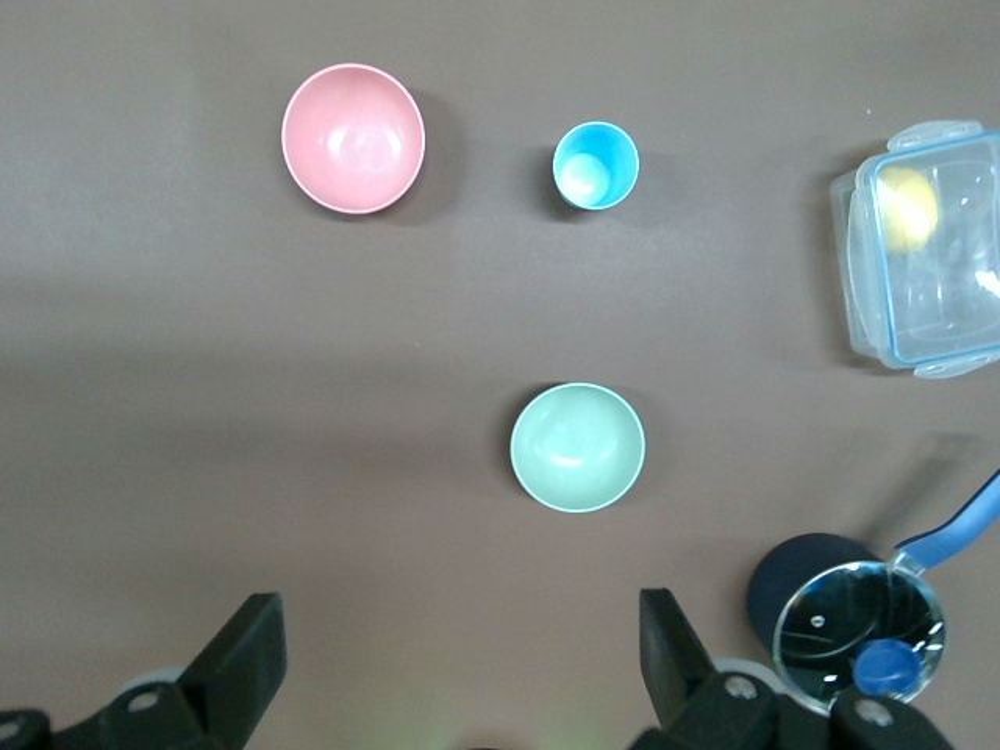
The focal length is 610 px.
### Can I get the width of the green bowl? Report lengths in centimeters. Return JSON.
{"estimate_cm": 14}

